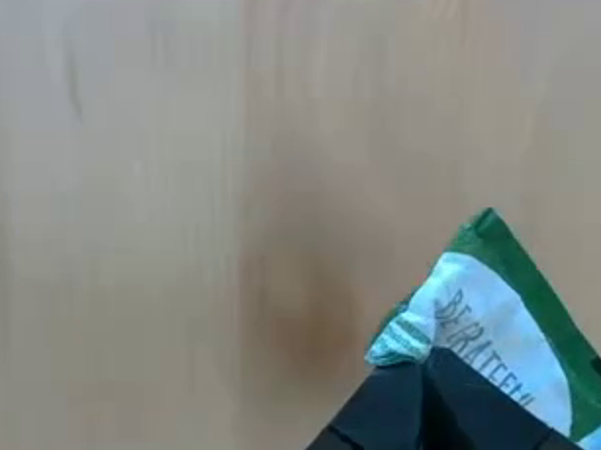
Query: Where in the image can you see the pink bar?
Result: no pink bar in this image
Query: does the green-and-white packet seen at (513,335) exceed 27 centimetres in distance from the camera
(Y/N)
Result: N
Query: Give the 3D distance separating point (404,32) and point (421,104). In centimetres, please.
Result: 1.6 centimetres
